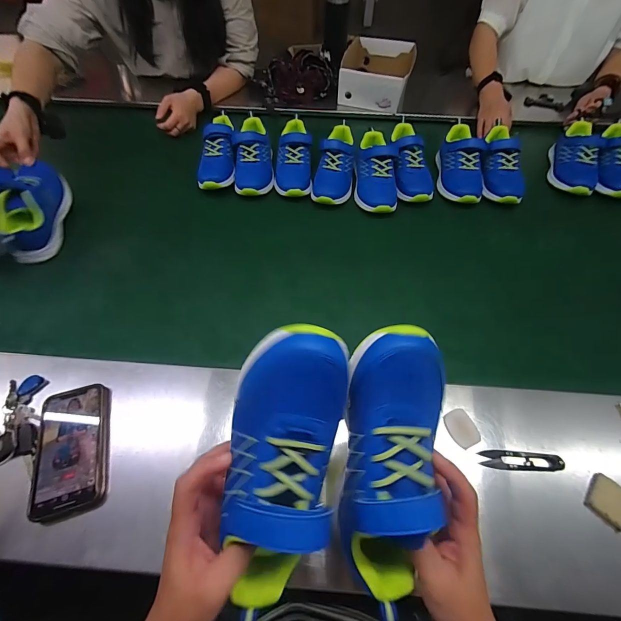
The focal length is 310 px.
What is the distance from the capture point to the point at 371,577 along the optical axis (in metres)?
0.253

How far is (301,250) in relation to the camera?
24.67 inches

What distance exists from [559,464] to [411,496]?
0.976 ft

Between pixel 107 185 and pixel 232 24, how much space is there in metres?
0.569

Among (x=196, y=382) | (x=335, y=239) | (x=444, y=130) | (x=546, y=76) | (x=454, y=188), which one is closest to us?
(x=196, y=382)

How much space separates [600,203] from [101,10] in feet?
4.171

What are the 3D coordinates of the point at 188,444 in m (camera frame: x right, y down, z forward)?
(-0.160, 0.176, 0.413)

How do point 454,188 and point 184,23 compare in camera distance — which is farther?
point 184,23

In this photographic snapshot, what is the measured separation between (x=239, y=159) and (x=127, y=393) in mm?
530

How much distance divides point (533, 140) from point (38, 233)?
1239 millimetres

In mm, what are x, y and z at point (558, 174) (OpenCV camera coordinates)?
(593, -326, 751)

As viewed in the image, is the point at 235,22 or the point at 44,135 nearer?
the point at 44,135

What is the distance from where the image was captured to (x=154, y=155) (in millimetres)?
754

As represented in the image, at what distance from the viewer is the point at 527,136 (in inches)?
36.51

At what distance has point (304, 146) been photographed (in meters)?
0.715

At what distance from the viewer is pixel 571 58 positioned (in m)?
0.908

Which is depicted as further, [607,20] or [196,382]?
[607,20]

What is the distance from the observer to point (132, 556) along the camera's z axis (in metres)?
0.349

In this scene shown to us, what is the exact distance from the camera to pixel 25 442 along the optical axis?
1.315ft

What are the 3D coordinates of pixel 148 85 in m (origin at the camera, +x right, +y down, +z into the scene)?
(-0.531, -0.740, 1.032)

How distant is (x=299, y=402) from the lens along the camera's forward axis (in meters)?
0.221

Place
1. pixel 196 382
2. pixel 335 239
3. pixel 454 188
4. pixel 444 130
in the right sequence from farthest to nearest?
pixel 444 130, pixel 454 188, pixel 335 239, pixel 196 382

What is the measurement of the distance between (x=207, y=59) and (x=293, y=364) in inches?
40.72
